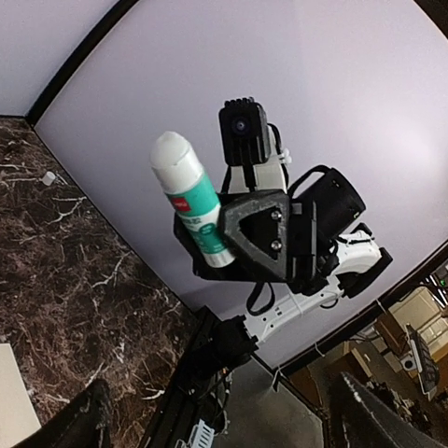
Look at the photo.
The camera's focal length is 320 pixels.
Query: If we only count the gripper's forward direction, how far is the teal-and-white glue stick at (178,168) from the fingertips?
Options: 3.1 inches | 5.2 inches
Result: 3.1 inches
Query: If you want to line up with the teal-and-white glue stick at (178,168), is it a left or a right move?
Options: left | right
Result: left
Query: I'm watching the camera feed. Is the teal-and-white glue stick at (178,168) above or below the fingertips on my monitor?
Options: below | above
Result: above
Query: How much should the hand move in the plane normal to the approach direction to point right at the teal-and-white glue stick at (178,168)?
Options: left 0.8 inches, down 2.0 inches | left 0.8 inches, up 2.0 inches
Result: left 0.8 inches, up 2.0 inches
